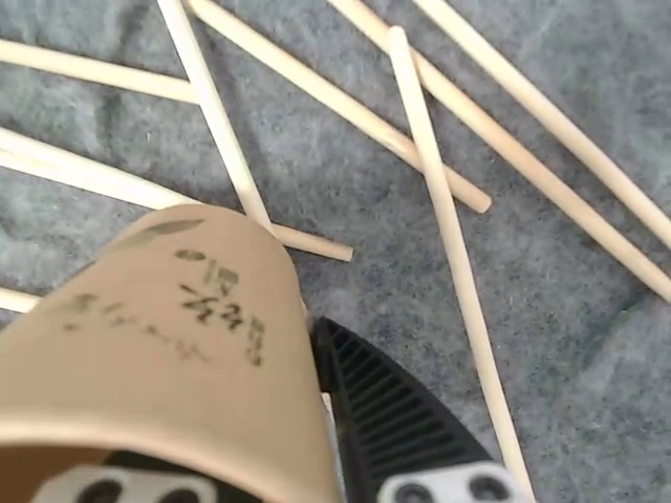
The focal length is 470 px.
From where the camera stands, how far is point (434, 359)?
0.486ft

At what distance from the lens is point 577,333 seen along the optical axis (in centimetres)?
14.6

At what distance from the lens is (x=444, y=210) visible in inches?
5.52

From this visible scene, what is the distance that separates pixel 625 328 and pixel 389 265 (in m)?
0.075

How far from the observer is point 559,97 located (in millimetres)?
138

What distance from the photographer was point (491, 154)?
0.462 feet

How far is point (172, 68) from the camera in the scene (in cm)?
14.3

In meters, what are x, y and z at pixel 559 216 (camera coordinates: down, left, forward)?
(-0.011, -0.064, 0.142)

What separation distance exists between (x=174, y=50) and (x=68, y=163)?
0.047m

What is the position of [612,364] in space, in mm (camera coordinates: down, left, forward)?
(35, -83, 147)

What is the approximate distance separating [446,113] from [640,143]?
0.057 metres

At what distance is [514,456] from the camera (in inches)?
5.73

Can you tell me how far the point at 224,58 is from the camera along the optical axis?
140mm

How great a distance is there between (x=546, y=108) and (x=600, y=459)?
0.111 metres

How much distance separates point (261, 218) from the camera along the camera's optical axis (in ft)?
0.471

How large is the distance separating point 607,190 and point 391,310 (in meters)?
0.074

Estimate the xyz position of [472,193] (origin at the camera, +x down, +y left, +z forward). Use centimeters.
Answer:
(-1.8, -3.8, 14.1)

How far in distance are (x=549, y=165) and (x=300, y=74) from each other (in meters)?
0.078
